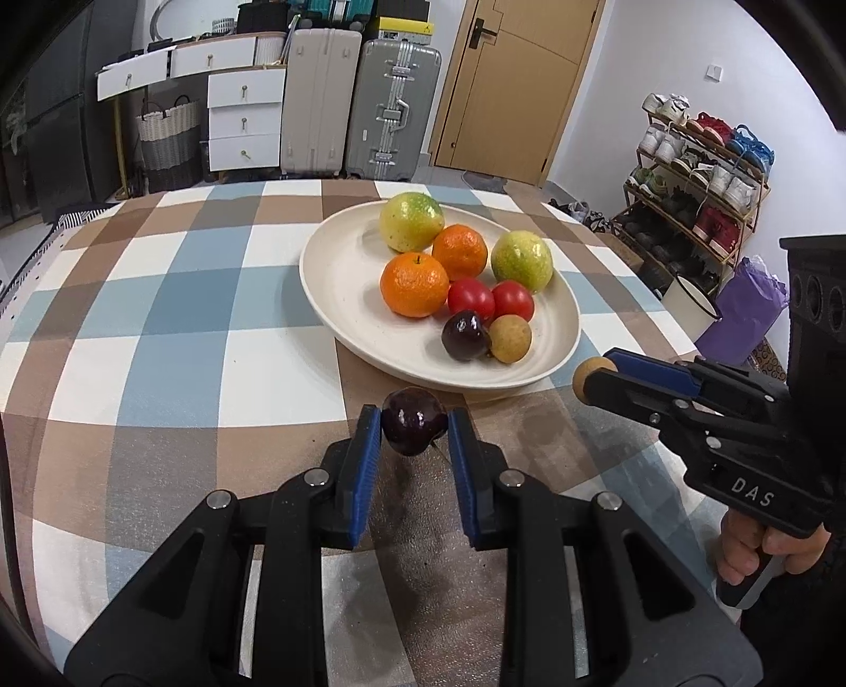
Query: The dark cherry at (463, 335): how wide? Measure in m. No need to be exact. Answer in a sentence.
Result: The real-world width of the dark cherry at (463, 335) is close to 0.03 m.
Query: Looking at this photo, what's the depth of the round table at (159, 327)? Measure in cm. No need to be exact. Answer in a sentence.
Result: In this image, the depth of the round table at (159, 327) is roughly 20 cm.
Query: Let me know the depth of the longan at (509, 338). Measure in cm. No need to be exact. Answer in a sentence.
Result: The longan at (509, 338) appears at a camera distance of 22 cm.
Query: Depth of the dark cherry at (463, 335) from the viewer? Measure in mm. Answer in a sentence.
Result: The range from the camera to the dark cherry at (463, 335) is 221 mm.
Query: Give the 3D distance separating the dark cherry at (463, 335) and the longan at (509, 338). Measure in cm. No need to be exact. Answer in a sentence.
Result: The longan at (509, 338) lies at a distance from the dark cherry at (463, 335) of about 3 cm.
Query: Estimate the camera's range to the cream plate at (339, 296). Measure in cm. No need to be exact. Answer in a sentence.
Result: The cream plate at (339, 296) sits 26 cm from the camera.
